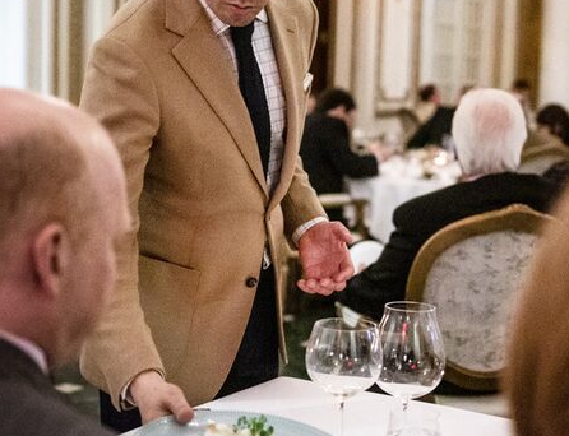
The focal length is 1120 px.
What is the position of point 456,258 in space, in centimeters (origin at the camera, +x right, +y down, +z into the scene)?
(43, 10, 277)

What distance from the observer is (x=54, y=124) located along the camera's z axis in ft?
3.40

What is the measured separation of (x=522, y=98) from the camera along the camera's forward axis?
913 cm

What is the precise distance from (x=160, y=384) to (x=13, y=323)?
625 mm

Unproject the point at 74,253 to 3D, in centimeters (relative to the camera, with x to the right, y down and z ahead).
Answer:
(-20, 3, 107)

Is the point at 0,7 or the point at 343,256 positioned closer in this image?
the point at 343,256

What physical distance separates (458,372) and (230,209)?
107 centimetres

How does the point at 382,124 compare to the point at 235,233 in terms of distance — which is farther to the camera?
the point at 382,124

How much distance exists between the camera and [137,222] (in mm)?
1934

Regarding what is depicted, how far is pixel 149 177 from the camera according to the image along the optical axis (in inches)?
79.9

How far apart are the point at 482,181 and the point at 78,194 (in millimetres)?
1928

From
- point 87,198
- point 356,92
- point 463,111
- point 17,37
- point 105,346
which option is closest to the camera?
point 87,198

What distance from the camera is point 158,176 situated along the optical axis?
2.01m

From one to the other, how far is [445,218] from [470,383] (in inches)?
16.9

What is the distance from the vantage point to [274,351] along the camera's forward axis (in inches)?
89.9

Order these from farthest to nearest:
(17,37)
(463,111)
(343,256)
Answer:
(17,37) → (463,111) → (343,256)

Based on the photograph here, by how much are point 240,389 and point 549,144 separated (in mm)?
3720

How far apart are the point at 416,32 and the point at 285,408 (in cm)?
828

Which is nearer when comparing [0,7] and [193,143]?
[193,143]

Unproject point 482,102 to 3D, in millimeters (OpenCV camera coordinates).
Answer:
(552, -322, 3078)

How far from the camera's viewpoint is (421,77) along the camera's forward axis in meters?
9.96

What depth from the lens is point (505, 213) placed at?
8.99 feet

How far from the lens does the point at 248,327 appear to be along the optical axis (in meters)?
2.20
